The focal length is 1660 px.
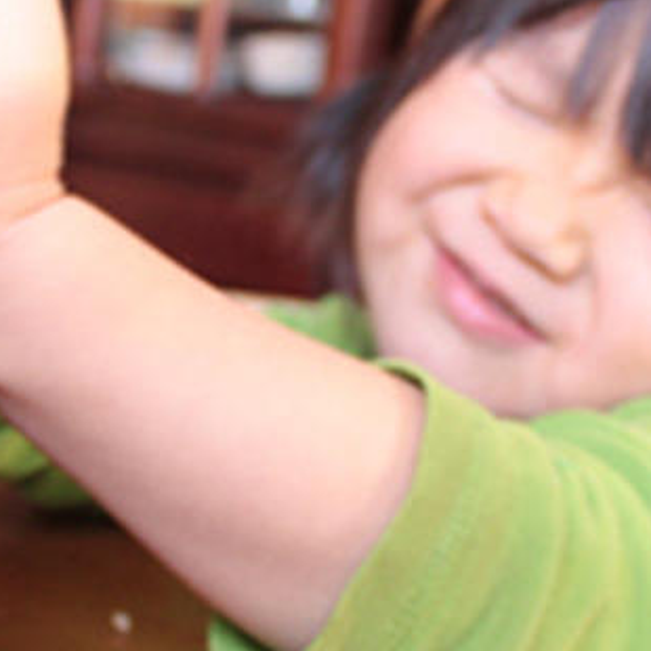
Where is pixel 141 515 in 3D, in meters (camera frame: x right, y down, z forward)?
(-0.05, 0.05, 0.46)

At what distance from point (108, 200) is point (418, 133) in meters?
2.25

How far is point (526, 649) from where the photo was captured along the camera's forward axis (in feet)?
1.58

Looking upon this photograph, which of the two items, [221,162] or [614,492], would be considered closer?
[614,492]

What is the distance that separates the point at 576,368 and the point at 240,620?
0.91 feet

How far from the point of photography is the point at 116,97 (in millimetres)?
2952

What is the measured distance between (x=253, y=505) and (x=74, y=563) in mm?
184

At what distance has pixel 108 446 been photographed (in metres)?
0.45

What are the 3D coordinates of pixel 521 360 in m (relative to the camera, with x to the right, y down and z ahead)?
(0.08, 0.01, 0.72)

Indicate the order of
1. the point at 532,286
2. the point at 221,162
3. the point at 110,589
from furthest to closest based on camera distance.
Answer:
1. the point at 221,162
2. the point at 532,286
3. the point at 110,589

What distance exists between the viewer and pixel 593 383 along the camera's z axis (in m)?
0.71

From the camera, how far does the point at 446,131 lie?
0.77m

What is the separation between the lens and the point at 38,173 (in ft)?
1.39

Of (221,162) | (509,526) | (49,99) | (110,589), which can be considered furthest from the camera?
(221,162)

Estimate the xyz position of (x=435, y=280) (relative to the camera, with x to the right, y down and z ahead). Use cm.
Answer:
(5, -2, 75)

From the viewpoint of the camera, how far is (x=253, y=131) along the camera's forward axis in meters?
2.83

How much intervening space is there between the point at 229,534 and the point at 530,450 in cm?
10

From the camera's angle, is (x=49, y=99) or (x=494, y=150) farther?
(x=494, y=150)

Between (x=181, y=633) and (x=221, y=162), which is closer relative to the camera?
(x=181, y=633)

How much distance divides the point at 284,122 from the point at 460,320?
2.09 m

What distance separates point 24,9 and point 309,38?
2.45 metres

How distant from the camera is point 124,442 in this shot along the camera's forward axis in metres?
0.45

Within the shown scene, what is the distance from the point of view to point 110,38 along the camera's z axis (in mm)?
2980
